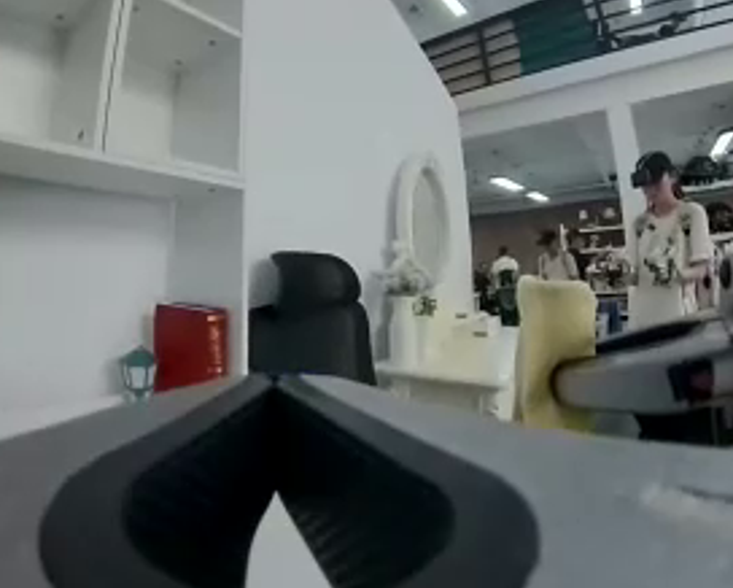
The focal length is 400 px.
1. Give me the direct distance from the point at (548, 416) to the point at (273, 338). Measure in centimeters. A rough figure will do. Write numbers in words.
eighty-one centimetres
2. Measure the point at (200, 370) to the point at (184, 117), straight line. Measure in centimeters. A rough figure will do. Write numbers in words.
fifty-five centimetres
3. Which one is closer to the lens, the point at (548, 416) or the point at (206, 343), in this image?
the point at (548, 416)
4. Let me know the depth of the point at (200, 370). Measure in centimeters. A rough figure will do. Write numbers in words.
seventy-three centimetres
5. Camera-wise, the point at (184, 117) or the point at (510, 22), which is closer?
the point at (184, 117)
